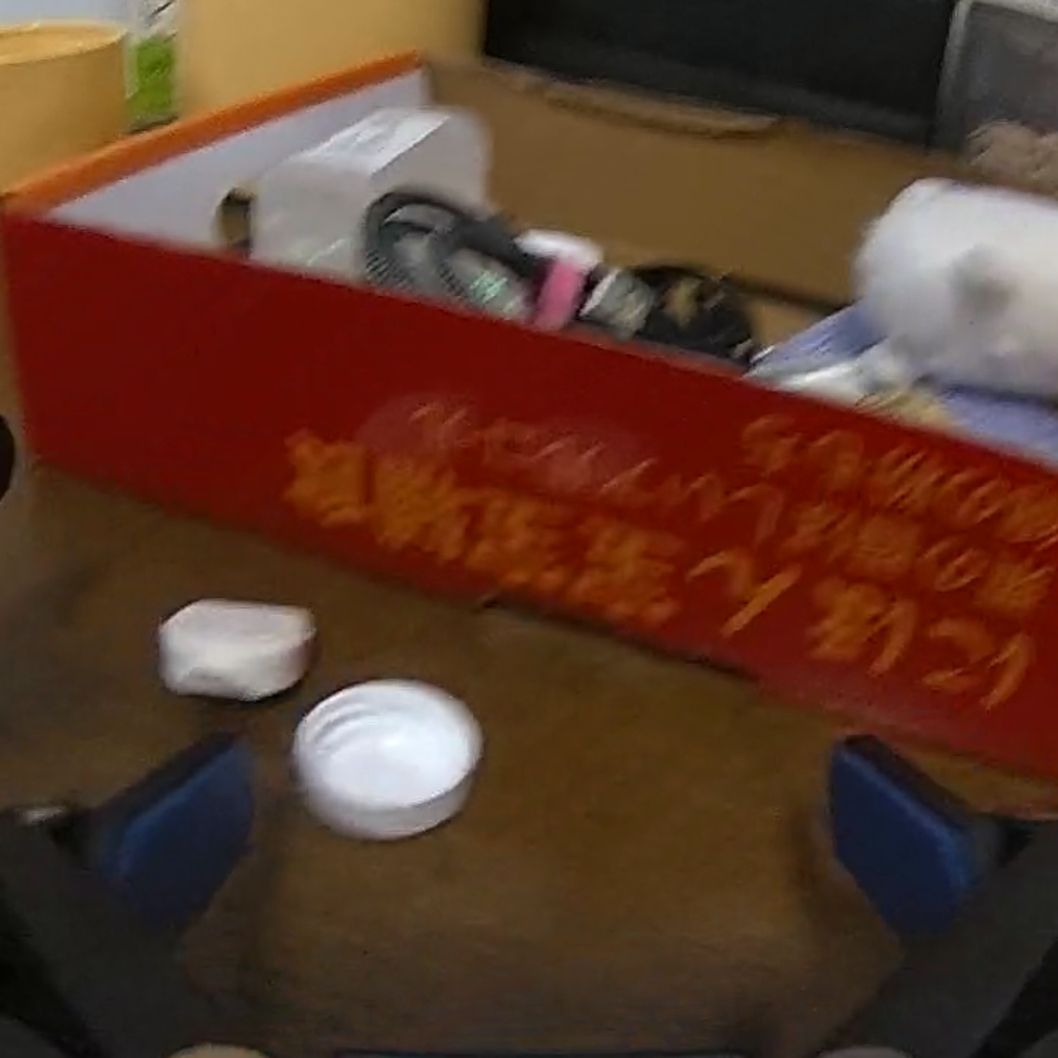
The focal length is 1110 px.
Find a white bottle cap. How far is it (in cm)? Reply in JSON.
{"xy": [383, 755], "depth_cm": 18.6}
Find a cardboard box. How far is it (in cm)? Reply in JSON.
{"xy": [929, 587], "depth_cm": 19.3}
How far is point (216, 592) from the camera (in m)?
0.235
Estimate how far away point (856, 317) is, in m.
0.304
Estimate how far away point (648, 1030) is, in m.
0.155
